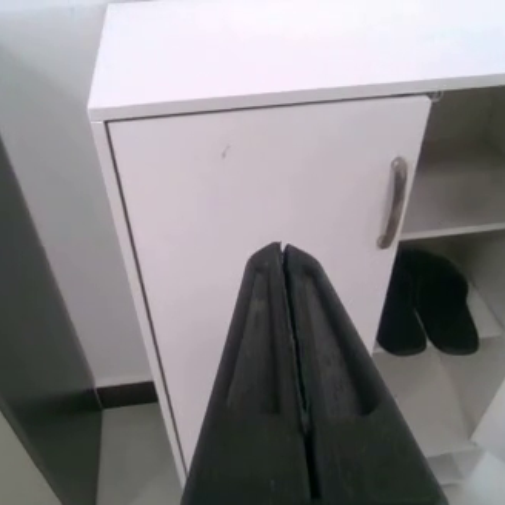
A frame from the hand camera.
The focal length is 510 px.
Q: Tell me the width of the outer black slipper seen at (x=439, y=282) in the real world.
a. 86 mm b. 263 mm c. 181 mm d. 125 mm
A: a
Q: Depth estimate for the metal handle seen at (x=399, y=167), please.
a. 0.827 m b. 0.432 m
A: b
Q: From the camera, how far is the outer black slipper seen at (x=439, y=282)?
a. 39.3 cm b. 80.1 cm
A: b
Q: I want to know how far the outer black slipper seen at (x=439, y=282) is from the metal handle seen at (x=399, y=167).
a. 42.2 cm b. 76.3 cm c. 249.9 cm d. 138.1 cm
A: a
